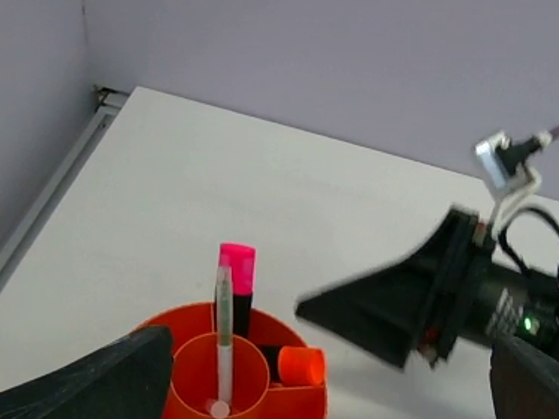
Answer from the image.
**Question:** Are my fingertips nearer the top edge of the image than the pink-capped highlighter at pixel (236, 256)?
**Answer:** no

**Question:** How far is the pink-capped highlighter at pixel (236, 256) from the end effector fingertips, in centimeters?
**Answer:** 25.7

